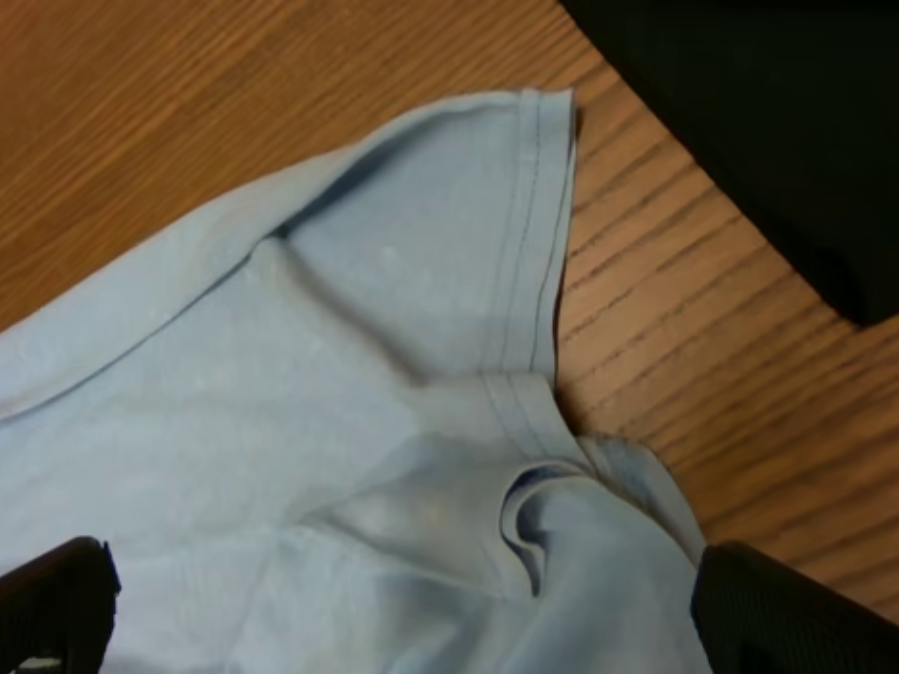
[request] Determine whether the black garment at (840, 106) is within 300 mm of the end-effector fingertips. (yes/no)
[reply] Yes.
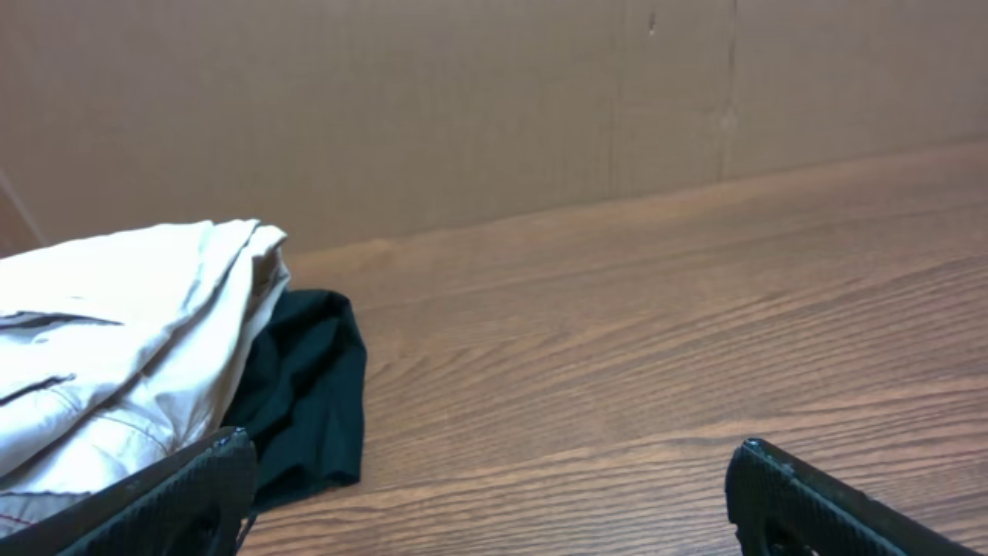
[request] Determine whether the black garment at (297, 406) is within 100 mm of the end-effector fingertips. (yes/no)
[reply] No.
